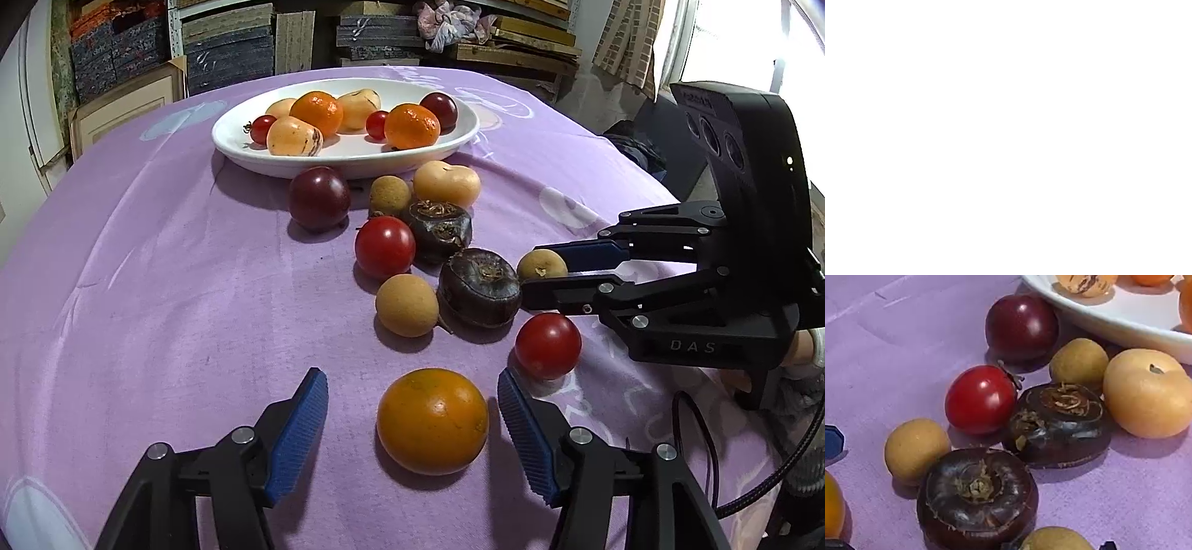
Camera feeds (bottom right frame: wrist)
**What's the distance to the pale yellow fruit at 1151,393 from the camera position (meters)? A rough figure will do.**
About 0.15 meters from the camera.

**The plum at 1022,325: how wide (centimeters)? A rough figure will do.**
The plum at 1022,325: about 4 centimeters.

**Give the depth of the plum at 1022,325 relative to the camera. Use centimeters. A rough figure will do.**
Roughly 19 centimeters.

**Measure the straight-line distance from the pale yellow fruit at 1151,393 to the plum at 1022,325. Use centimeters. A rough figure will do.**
I'd say 8 centimeters.

